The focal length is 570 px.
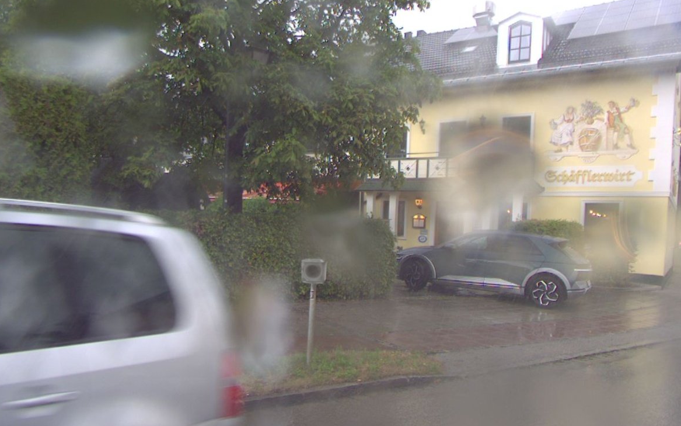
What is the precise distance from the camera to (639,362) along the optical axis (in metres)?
19.4

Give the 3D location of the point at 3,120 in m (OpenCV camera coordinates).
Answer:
(-4.52, -1.20, 7.27)

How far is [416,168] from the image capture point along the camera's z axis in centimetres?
2190

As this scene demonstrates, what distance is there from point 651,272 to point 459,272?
864cm

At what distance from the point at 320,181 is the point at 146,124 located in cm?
444

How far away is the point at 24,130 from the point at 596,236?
1620cm

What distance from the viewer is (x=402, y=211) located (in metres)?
23.5

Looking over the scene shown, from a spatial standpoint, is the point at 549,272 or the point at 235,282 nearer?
the point at 235,282

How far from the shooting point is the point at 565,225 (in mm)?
17544

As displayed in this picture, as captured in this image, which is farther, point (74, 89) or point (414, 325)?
point (414, 325)

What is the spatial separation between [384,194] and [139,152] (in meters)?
16.4

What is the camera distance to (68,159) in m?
8.00

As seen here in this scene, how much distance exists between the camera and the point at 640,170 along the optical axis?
1976 centimetres

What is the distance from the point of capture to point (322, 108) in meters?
9.55

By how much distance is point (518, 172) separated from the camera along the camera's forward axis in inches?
795

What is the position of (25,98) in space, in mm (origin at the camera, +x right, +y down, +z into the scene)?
(-4258, -1499, 7387)

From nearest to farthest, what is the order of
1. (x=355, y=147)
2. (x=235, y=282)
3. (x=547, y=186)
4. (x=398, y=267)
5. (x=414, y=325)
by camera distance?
(x=235, y=282), (x=414, y=325), (x=355, y=147), (x=398, y=267), (x=547, y=186)

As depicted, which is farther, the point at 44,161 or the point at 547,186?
the point at 547,186

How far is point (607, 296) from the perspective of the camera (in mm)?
18236

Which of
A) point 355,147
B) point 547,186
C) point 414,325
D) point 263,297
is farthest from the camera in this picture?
point 547,186

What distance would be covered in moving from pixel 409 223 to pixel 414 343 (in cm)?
1557

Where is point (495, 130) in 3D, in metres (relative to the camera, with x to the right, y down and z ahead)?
(5.52, -2.86, 21.93)

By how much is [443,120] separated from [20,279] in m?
21.9
